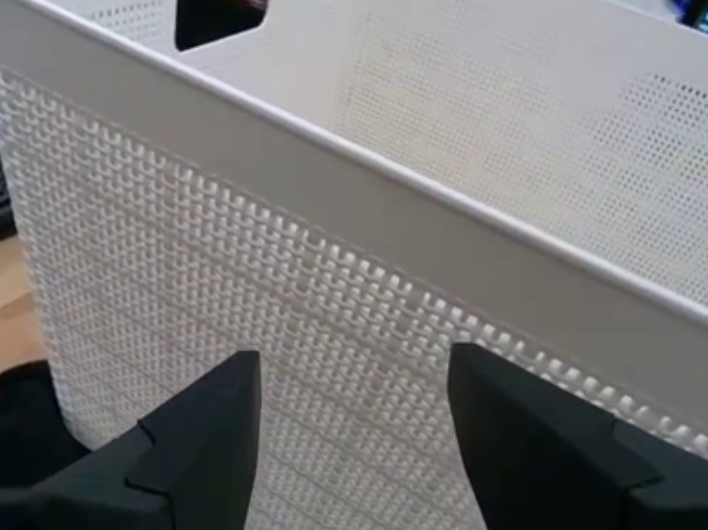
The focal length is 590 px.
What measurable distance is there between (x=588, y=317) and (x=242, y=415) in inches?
3.04

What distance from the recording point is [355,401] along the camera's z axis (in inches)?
6.89

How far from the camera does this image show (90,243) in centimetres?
19.2

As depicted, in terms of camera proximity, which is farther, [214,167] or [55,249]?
[55,249]

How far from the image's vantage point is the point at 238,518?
92 mm

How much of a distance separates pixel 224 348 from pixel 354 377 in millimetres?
47

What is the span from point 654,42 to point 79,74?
32.5 cm

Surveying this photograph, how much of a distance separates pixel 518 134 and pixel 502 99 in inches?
1.00

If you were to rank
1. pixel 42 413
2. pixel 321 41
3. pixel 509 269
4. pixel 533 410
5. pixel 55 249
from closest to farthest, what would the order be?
pixel 533 410 < pixel 509 269 < pixel 55 249 < pixel 42 413 < pixel 321 41

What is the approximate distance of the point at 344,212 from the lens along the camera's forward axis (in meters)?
0.140

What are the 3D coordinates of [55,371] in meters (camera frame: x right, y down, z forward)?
(-0.137, 0.049, 0.259)

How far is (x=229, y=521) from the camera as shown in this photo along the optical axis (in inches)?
3.37

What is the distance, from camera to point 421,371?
0.515 feet

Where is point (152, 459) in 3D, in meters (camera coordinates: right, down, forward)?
(-0.022, 0.021, 0.062)

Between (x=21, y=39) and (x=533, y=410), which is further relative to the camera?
(x=21, y=39)

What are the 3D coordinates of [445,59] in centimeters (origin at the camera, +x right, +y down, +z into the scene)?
(5.9, -13.6, 40.0)

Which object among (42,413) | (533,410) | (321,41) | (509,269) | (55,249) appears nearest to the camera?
(533,410)

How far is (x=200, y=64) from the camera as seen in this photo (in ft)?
0.931

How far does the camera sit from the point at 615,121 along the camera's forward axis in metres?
0.382

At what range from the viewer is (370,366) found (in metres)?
0.164

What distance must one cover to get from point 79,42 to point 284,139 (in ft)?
0.206

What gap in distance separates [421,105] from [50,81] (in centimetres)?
29.5

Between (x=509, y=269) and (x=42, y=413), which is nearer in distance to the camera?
(x=509, y=269)
